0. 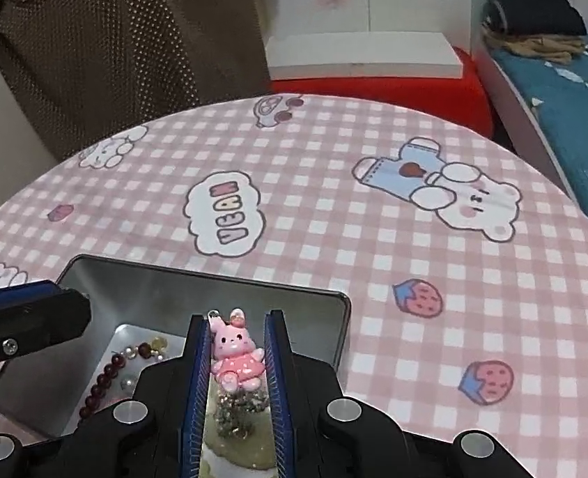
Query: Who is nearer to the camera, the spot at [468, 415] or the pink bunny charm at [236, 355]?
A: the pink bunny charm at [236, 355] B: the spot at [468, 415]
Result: A
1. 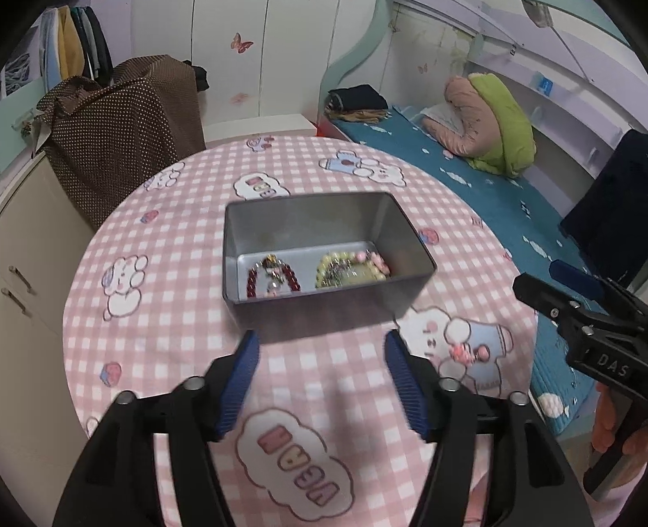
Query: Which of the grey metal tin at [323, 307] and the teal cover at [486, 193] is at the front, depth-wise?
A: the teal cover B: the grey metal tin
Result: B
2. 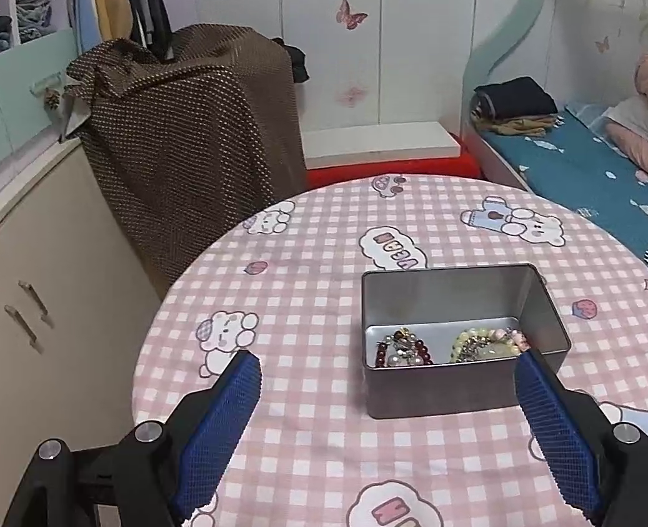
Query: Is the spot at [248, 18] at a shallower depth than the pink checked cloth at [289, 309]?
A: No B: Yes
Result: A
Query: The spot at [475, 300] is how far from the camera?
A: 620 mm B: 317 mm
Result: B
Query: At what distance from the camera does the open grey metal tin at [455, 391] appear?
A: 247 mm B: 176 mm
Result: A
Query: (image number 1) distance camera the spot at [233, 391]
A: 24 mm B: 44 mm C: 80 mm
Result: C
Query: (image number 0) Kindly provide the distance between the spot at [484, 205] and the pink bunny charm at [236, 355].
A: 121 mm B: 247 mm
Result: B
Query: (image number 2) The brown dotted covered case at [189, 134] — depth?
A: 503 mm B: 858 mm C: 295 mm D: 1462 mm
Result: B
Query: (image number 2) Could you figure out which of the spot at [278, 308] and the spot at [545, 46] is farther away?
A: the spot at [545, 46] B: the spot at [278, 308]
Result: A
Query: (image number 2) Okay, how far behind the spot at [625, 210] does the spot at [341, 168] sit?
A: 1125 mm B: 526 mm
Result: B
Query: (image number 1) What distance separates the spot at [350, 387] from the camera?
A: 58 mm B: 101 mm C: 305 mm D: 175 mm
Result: D
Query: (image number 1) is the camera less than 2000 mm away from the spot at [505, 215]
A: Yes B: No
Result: A
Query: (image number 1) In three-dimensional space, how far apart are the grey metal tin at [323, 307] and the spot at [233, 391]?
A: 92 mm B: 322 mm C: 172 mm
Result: A
